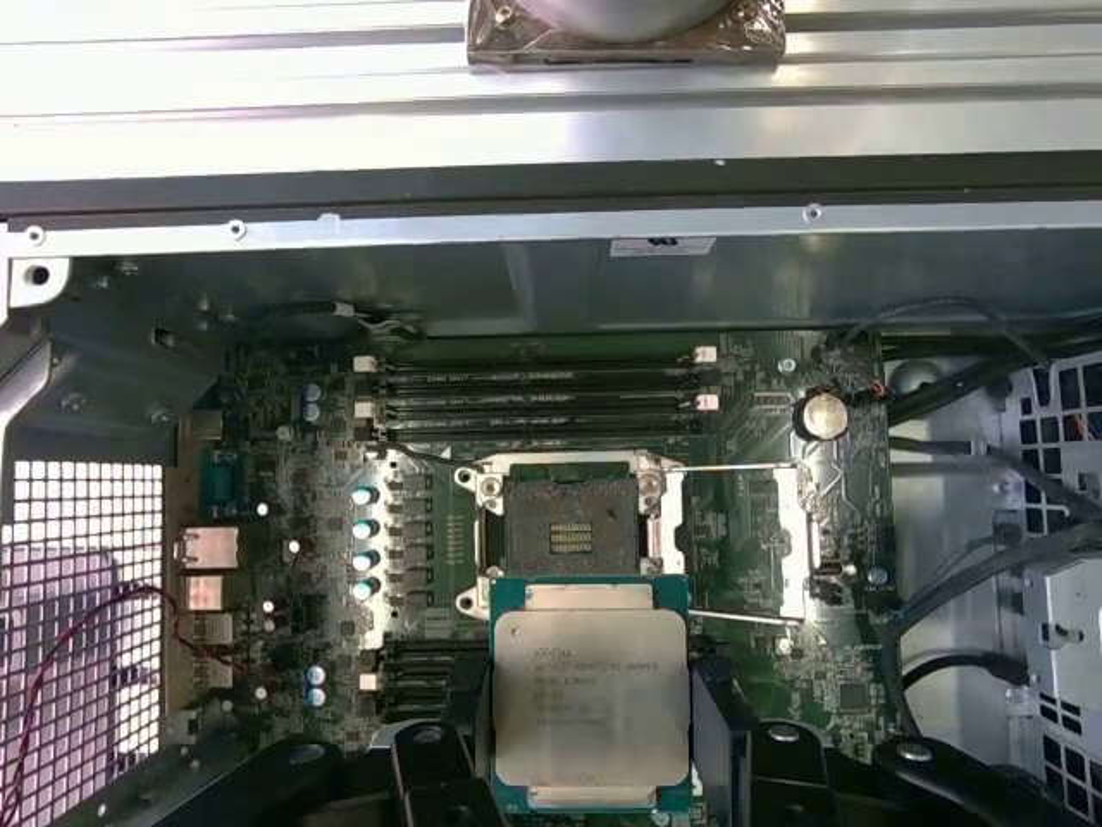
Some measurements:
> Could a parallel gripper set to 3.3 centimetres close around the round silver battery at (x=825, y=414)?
Yes.
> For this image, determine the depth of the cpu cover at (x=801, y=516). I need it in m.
0.303 metres.
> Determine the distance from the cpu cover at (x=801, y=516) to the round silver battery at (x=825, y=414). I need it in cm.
4.6 centimetres.
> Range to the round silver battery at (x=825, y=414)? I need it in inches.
11.8 inches.
